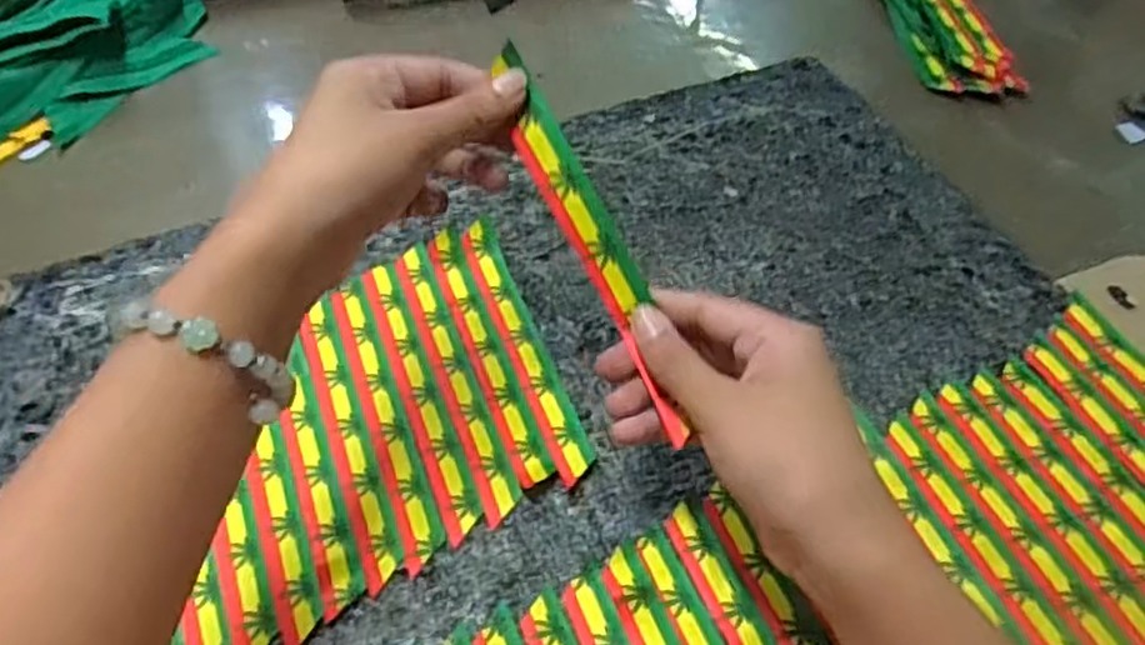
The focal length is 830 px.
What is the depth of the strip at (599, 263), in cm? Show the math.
Edge pixels: (494, 58), (691, 432)
Physical size ≈ 17.4 cm
Apparent size = √((691 - 494)² + (432 - 58)²) = 423 px
Depth = focal length × physical size / apparent size = 830 × 17.4 / 423 = 34.1 cm
